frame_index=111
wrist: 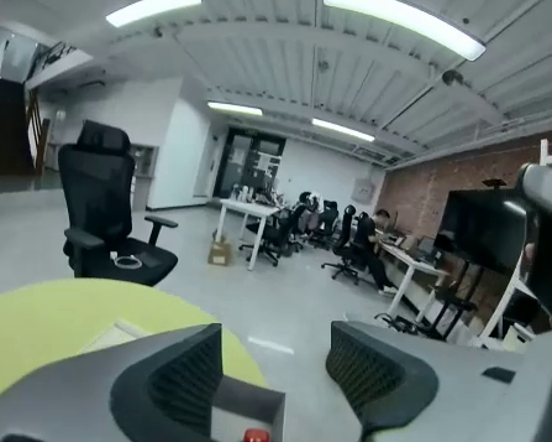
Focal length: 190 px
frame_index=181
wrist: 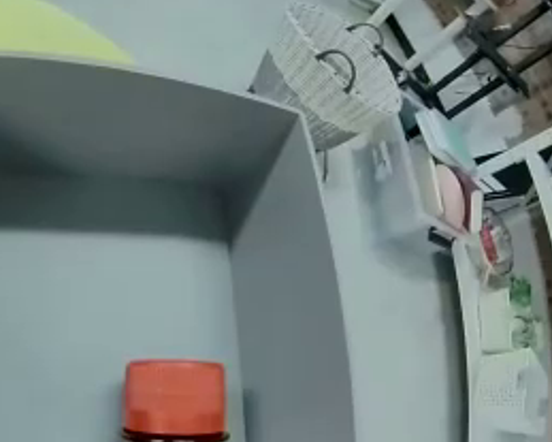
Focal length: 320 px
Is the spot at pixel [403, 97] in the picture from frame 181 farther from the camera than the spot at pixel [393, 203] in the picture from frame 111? No
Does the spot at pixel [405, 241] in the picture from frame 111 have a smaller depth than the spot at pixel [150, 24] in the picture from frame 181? No
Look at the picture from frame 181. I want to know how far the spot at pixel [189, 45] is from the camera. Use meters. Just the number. 1.32
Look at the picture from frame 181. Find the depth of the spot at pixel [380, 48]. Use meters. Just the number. 2.06
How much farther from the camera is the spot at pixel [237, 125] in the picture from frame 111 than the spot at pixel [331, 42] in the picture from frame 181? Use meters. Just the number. 3.70
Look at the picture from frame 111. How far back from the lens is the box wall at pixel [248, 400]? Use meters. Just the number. 0.17
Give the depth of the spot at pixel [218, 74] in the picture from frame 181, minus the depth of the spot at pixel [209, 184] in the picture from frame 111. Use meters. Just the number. -3.77
